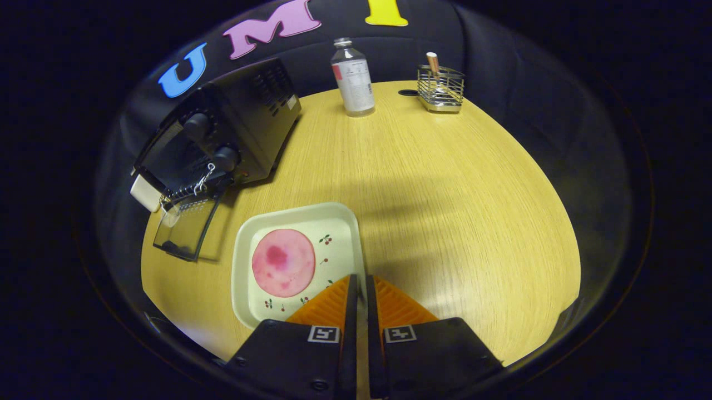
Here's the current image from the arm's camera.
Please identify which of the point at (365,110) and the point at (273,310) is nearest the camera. The point at (273,310)
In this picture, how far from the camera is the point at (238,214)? Approx. 237 millimetres
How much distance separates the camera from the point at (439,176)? Approx. 209 millimetres
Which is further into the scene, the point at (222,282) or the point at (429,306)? The point at (222,282)
